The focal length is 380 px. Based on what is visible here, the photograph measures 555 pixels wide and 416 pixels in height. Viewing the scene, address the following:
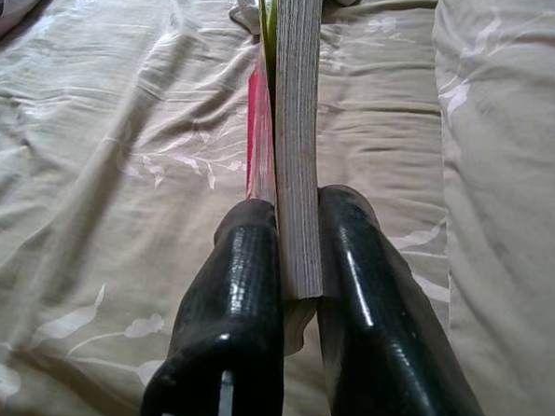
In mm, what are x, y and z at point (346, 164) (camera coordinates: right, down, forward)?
(69, -44, 375)

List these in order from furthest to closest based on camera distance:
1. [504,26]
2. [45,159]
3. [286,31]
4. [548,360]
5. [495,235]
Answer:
1. [45,159]
2. [504,26]
3. [495,235]
4. [548,360]
5. [286,31]

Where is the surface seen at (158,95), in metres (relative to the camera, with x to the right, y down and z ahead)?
(-0.151, -0.141, 0.465)

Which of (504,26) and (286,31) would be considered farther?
(504,26)

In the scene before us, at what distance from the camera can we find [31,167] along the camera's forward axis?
0.415m

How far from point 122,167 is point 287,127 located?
359 mm

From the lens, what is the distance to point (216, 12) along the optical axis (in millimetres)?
569

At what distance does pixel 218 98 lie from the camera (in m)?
0.456

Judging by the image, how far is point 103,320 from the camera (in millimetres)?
301

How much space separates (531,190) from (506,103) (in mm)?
81

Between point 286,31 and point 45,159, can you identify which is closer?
point 286,31

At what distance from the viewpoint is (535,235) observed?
0.210m

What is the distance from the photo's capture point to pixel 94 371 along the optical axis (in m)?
0.282

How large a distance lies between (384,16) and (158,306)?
47.5 centimetres

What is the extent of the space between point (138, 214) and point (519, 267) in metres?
0.313

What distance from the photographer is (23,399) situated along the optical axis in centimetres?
28.8

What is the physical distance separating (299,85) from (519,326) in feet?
0.619

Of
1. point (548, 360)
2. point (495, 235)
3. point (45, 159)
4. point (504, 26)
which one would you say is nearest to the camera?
point (548, 360)

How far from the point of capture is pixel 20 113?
47.7 cm

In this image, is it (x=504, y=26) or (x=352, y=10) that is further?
(x=352, y=10)

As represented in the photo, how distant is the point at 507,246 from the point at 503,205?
0.029m

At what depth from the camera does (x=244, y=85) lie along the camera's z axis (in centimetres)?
46.8

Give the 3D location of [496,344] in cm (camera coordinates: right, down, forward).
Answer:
(11.9, 7.5, 20.3)
